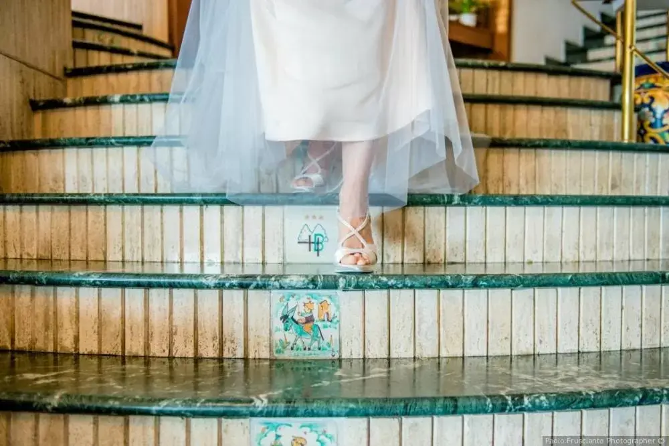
### Do you think the decorative ceramic tile @ (293, 432) or the white high heel sandal @ (350, 251) is closer to the camera?
The decorative ceramic tile.

### Edge to edge, how wide is the painted donkey tile @ (305, 324)?
~0.16 metres.

### Not the length, the width: how wide is the white high heel sandal @ (350, 251)?
~0.09 metres.

